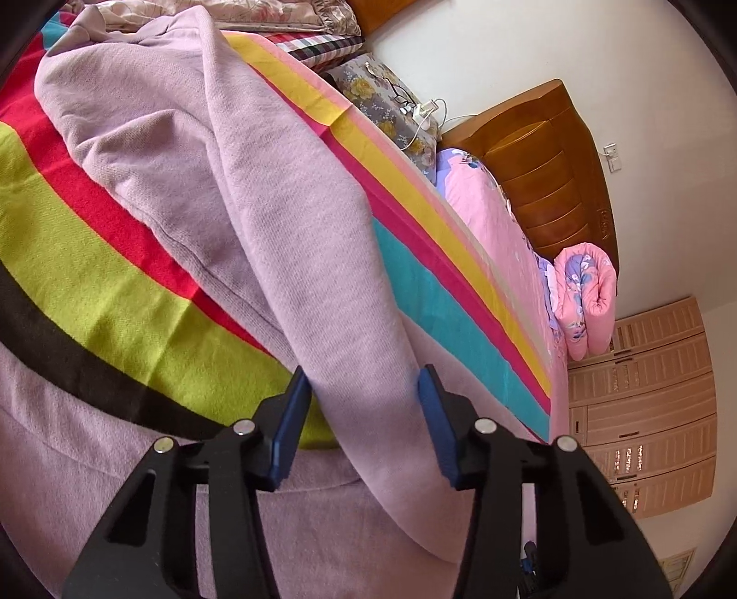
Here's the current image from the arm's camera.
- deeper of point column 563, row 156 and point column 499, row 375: point column 563, row 156
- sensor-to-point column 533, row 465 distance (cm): 6
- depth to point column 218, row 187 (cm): 11
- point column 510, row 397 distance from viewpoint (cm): 33
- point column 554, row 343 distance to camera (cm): 131
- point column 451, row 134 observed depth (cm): 112
